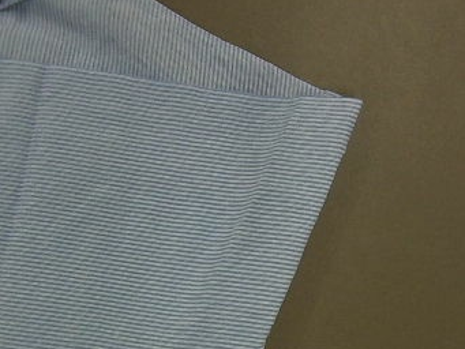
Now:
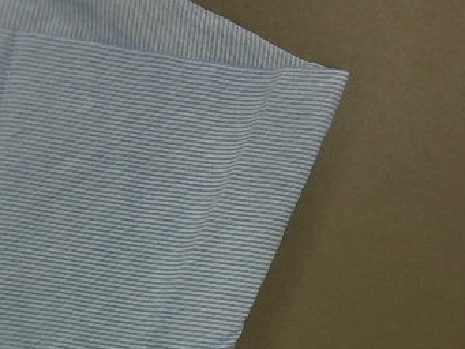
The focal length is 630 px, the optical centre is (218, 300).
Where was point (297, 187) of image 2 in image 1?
[315, 210]
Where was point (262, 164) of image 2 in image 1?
[281, 188]
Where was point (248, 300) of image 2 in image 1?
[270, 318]
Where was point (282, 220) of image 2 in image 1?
[301, 241]
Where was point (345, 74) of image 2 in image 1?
[359, 102]
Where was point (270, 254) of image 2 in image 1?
[290, 273]
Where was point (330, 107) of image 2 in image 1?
[345, 133]
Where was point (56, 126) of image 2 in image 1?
[85, 154]
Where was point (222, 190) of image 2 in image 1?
[244, 213]
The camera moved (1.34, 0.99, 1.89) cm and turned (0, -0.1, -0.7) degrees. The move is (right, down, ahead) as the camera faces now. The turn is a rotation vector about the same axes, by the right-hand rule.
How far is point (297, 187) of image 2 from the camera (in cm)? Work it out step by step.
Match in image 1: (315, 210)
Lens distortion: small
With the camera's turn undone = (315, 210) rotated by (0, 0.1, 0.7) degrees = (317, 211)
Shift in y = 211 - 187 = 24 px
Pixels from centre = 211 - 300 = -89 px
Depth = (focal length · move down - pixels from centre · move ahead) / shift = (630 · 0.99 - (-89) · 1.89) / 24 = (623.7 - (-168.21)) / 24 = 791.91 / 24 = 33.0 cm
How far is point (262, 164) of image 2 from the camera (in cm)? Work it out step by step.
Match in image 1: (281, 188)
Lens distortion: small
With the camera's turn undone = (281, 188) rotated by (0, 0.1, 0.7) degrees = (283, 189)
Shift in y = 189 - 164 = 25 px
Pixels from centre = 189 - 300 = -111 px
Depth = (focal length · move down - pixels from centre · move ahead) / shift = (630 · 0.99 - (-111) · 1.89) / 25 = (623.7 - (-209.79)) / 25 = 833.49 / 25 = 33.3 cm
